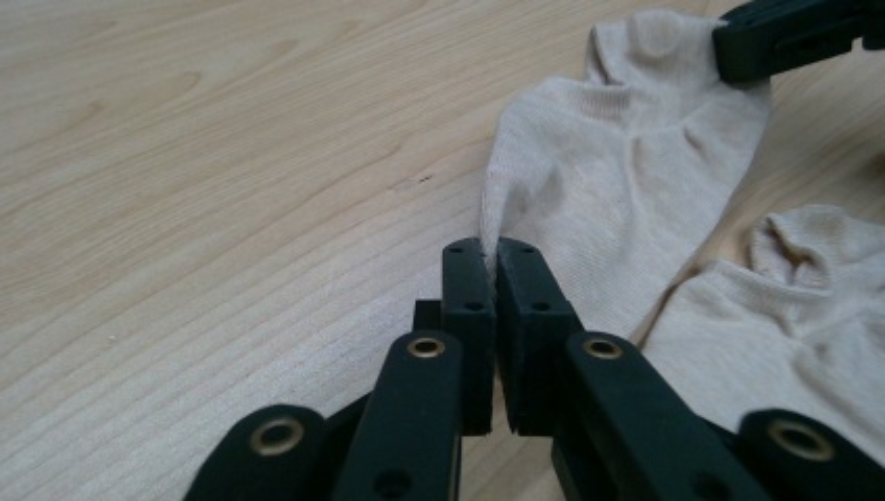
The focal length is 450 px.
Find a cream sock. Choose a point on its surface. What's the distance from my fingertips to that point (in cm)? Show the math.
Where the fingertips would meet: pixel (481, 280), depth ≈ 11.4 cm
Cream sock: pixel (625, 145), depth ≈ 17.7 cm
Forward = object depth − fingertip depth = 17.7 − 11.4 = 6.3 cm
Right of the fingertips ≈ 6.2 cm
Down from the fingertips ≈ -4.9 cm
Distance = √(forward² + right² + down²) = √(6.3² + 6.2² + (-4.9)²) = 10.1 cm
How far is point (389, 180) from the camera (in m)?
0.182
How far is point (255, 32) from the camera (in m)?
0.234
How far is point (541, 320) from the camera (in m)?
0.076
